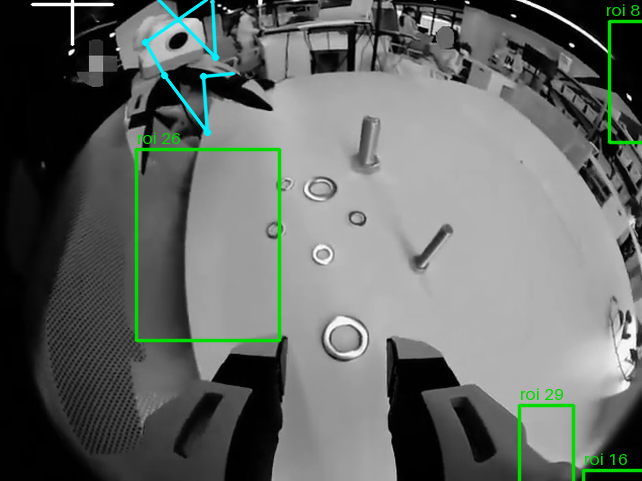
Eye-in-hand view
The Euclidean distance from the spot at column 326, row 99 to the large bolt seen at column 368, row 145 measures 237 mm.
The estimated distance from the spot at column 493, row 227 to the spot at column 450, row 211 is 65 mm.
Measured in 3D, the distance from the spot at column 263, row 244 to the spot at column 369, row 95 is 391 mm.
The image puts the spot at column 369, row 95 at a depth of 373 mm.
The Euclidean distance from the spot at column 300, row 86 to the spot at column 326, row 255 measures 448 mm.
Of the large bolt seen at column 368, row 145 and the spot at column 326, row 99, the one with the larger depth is the spot at column 326, row 99.
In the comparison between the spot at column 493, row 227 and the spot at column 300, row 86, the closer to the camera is the spot at column 493, row 227.
